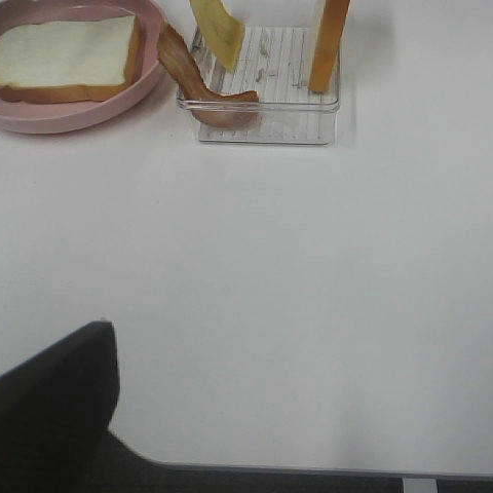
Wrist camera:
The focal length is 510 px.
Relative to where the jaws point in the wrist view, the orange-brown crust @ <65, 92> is 2.0cm up.
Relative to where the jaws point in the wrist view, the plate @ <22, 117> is 0.5cm up.
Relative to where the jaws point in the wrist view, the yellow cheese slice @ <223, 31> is 7.2cm up.
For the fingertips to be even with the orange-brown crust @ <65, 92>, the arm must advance 38.2cm.
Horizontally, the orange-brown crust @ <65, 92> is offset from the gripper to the left.
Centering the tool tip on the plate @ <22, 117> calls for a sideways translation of 23.7cm left.
